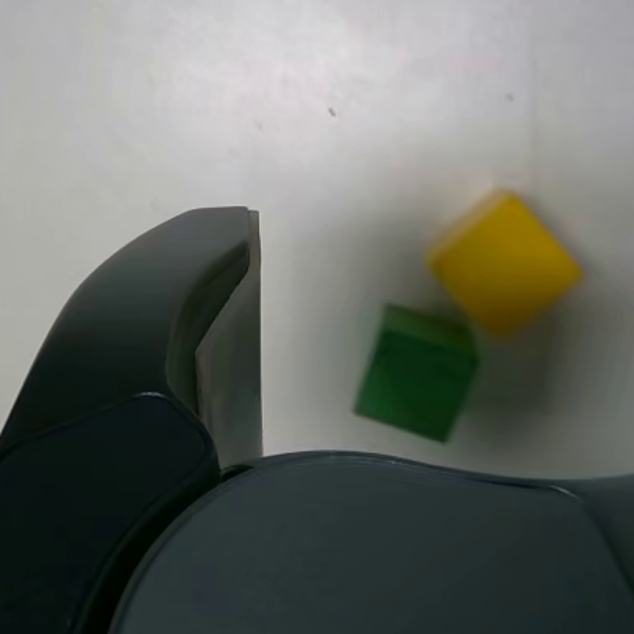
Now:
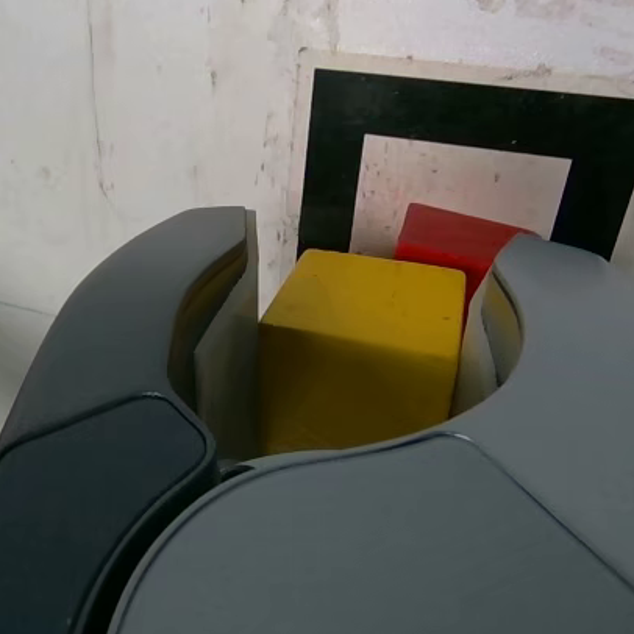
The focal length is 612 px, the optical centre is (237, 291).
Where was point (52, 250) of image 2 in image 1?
out of view
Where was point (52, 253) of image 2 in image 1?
out of view
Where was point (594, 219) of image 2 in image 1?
out of view
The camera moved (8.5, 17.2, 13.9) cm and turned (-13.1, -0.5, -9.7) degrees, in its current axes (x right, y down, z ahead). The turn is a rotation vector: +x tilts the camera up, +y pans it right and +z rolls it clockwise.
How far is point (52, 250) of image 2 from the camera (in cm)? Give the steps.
Match in image 1: out of view, so can't triangulate
Estimated depth: about 25.1 cm
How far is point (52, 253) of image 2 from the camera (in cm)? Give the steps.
Match in image 1: out of view, so can't triangulate
Estimated depth: about 25.2 cm
